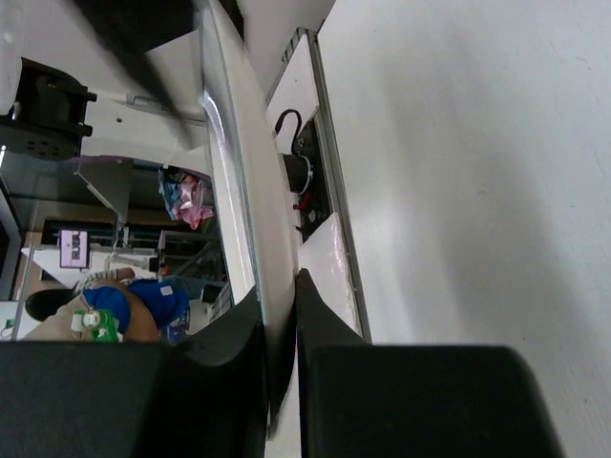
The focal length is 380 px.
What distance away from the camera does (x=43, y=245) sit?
3.011m

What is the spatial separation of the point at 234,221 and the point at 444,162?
267 mm

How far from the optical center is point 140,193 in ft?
11.463

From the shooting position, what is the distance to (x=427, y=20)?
0.409 meters

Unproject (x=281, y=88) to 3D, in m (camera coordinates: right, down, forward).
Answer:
(-0.053, -0.315, 0.802)

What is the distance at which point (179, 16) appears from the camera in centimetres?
21.8

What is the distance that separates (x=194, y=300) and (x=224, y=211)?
1082mm

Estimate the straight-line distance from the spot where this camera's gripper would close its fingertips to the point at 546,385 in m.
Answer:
0.231

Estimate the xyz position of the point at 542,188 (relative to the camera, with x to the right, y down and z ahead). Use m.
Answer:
(0.178, -0.035, 0.279)

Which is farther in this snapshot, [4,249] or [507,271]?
[4,249]

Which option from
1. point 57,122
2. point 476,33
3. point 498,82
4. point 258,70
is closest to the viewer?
point 498,82

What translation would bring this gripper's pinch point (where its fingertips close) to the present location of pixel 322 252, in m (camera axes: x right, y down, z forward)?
(0.031, 0.010, 0.425)

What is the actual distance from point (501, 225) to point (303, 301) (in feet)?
0.856

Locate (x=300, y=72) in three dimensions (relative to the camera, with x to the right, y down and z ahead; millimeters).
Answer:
(-11, -313, 720)

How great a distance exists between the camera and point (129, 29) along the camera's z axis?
0.209 meters

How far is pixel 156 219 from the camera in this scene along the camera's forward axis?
3.472 meters

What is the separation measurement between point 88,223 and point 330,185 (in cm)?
391.7

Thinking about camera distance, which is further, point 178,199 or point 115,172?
point 178,199

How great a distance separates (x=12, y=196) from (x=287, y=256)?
14.298 ft

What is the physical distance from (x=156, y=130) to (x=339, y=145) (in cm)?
26.2

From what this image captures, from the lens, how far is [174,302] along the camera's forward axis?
3.915ft

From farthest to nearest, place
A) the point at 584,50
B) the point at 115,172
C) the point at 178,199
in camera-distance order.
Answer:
the point at 178,199, the point at 115,172, the point at 584,50

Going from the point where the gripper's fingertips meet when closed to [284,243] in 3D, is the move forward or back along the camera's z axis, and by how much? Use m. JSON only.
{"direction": "back", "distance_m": 0.039}

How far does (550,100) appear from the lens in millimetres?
278

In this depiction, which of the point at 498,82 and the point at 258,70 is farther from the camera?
the point at 258,70

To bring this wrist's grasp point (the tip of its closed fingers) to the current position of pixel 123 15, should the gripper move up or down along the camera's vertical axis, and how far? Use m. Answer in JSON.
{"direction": "up", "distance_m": 0.137}

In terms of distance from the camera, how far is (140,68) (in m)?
0.186
